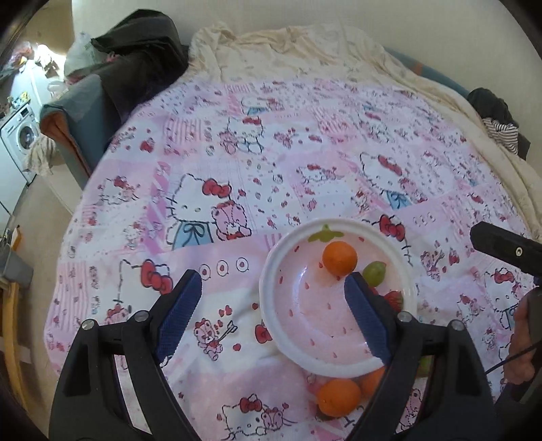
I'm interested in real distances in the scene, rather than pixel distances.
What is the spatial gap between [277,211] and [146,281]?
0.629 ft

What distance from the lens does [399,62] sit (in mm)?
807

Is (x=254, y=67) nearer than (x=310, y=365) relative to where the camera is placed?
No

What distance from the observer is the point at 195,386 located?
0.470 ft

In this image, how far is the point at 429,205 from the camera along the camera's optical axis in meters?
0.301

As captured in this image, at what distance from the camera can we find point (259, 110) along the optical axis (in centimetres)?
45.3

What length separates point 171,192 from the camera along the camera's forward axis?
0.924 feet

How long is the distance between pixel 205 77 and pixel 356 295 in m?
0.853

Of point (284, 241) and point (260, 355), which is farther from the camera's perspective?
point (284, 241)

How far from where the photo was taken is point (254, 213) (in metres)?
0.275

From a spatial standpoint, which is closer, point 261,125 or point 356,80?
point 261,125

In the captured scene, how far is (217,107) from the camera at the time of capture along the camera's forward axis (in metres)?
0.462

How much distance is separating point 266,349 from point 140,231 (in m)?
0.202

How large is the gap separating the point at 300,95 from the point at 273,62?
18.09 inches

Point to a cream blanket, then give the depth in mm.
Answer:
[288, 44], 920 mm

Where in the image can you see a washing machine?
(20,142)

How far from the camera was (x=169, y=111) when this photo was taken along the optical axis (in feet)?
1.225

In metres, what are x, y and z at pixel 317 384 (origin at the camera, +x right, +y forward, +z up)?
(0.047, 0.164, -0.175)

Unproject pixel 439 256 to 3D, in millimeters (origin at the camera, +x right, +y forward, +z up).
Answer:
(266, 250, -62)
